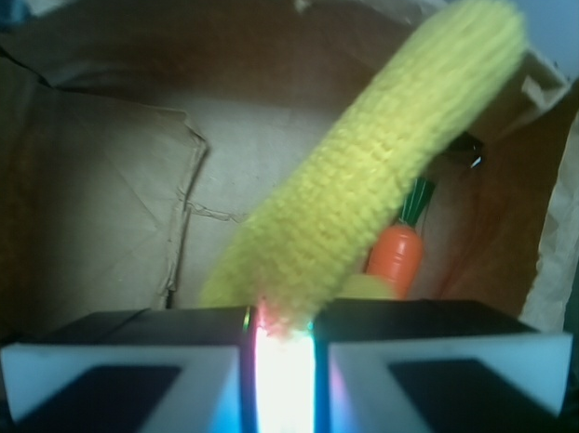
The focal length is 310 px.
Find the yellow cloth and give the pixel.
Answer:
(362, 196)

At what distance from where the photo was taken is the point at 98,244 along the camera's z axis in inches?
6.98

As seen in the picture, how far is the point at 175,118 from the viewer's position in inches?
7.34

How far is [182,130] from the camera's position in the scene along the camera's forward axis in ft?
0.611

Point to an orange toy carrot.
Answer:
[397, 255]

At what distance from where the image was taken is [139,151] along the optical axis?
183 mm

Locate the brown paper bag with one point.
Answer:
[102,205]
